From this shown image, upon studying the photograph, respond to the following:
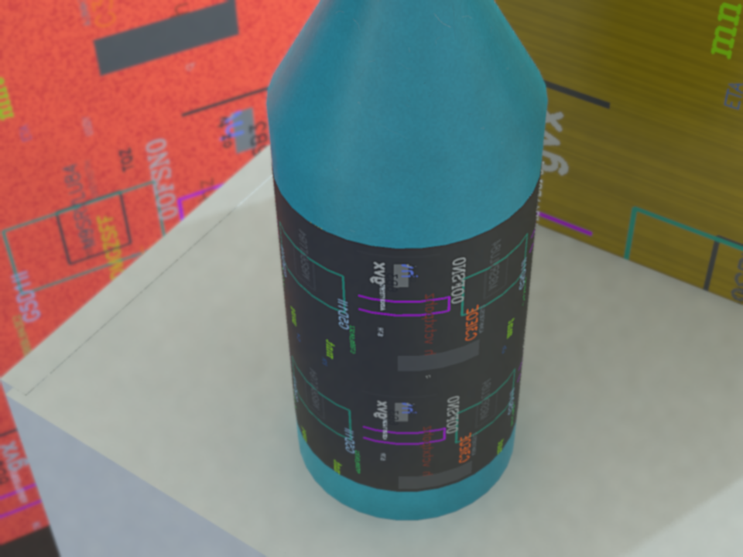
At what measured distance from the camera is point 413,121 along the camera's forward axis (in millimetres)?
295

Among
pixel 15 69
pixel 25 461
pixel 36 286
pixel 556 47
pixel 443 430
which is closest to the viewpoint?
pixel 443 430

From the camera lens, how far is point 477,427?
372 millimetres

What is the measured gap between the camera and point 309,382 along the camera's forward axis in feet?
1.213

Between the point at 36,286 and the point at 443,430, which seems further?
the point at 36,286

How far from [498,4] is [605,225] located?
0.294 ft

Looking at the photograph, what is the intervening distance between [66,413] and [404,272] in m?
0.158

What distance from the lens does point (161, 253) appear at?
47.6 centimetres

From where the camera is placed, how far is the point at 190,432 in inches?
16.53

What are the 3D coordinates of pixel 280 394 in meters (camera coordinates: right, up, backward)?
(-0.030, -0.038, -0.430)

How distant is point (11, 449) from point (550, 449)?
846 mm

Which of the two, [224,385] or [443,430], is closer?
[443,430]

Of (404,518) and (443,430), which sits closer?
(443,430)

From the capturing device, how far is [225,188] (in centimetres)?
50.0

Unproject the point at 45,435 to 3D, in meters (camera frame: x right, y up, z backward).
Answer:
(-0.107, -0.052, -0.433)

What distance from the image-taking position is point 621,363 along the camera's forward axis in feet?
1.432

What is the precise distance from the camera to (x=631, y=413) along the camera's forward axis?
422 millimetres

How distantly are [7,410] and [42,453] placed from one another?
71.5 centimetres

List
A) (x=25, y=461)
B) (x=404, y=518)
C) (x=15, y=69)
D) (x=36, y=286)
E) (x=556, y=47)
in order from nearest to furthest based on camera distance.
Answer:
(x=404, y=518) → (x=556, y=47) → (x=15, y=69) → (x=36, y=286) → (x=25, y=461)

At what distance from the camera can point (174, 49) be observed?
3.172 ft

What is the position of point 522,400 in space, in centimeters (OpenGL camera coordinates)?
(4.9, -3.9, -42.7)

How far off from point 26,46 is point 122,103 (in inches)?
3.62

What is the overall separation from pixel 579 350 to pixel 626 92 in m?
0.087
